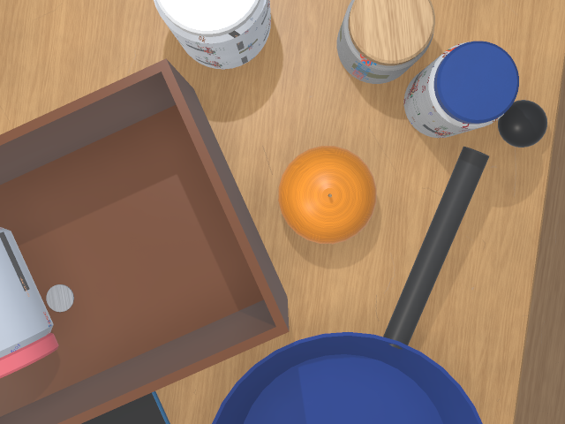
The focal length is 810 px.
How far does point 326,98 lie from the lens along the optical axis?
27.91 inches

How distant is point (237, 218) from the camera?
1.779ft

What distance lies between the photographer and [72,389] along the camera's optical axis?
0.685 m

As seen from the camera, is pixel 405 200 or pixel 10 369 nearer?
pixel 10 369

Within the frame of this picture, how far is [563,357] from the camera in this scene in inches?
64.28

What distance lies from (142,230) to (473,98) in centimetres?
30.8

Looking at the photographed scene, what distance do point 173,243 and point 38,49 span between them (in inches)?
8.18

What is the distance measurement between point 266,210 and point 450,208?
6.35 inches

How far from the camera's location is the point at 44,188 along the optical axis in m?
0.708

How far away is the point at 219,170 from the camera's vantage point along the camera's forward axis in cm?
57.0

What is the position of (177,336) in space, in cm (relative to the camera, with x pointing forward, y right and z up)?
(71.3, -9.2, -11.0)

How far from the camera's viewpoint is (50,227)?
70.9cm

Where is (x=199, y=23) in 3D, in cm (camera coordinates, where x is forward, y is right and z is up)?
(55.4, -5.6, 12.9)

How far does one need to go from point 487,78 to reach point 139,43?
1.008 ft

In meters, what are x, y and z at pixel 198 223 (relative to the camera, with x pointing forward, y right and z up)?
(0.709, -0.074, -0.010)

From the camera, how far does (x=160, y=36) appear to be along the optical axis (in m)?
0.707

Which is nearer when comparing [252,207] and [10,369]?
[10,369]

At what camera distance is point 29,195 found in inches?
27.89

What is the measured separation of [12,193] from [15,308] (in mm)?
116

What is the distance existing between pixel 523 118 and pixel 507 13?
101 millimetres
